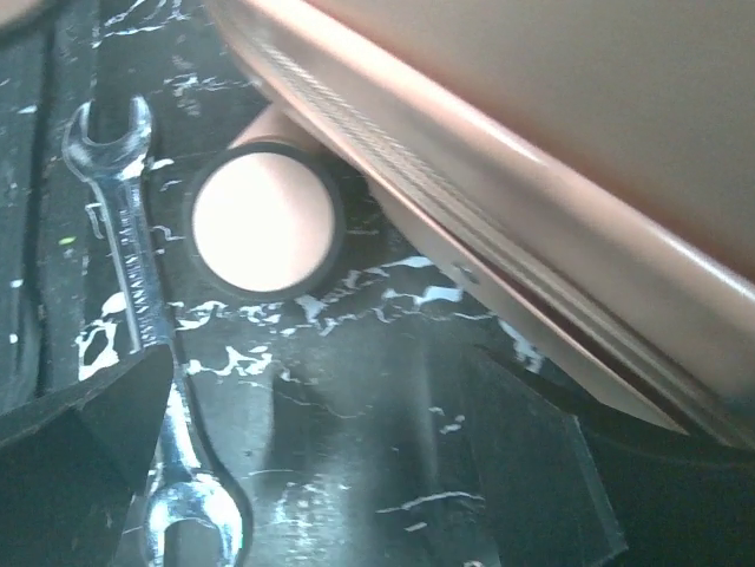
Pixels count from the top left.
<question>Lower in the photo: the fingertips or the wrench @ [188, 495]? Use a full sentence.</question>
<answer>The wrench @ [188, 495] is lower in the photo.</answer>
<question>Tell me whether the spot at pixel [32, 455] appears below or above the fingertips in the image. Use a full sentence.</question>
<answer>In the image, the spot at pixel [32, 455] is below the fingertips.</answer>
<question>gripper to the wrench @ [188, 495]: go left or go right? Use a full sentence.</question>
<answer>Compared with the jaws, the wrench @ [188, 495] is off to the left.</answer>
